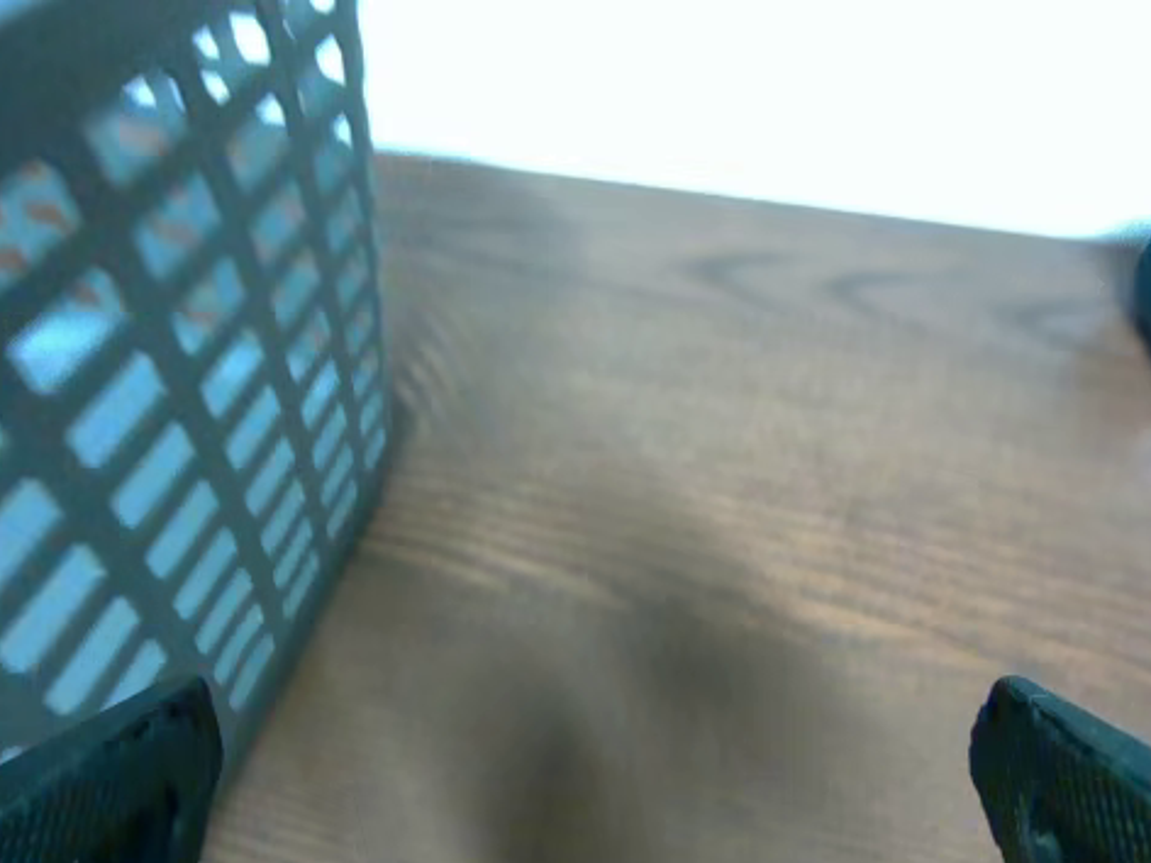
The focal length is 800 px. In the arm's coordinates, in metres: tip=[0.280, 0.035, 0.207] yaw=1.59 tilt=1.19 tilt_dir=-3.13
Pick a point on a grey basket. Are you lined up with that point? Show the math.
Grey basket: pixel (96, 413)
Spot straight below the gripper: below the picture
Error right in the picture ≈ -0.101 m
Error up in the picture ≈ 0.073 m
Picture right, in the arm's axes = (cos(yaw), sin(yaw)) = (cos(1.59), sin(1.59)) = (-0.019, 1.000)
Picture up, in the arm's axes = (-sin(yaw), cos(yaw)) = (-1.000, -0.019)
Move = error right * picture right + error up * picture up = -0.101 * (-0.019, 1.000) + 0.073 * (-1.000, -0.019) = (-0.071, -0.102) m
Goal = tip + move = (0.280, 0.035) + (-0.071, -0.102) = (0.209, -0.067) m
Length of the move = sqrt((-0.071)^2 + (-0.102)^2) = 0.124 m
Lined up (within 0.02 m)? 0.124 >= 0.02, so no
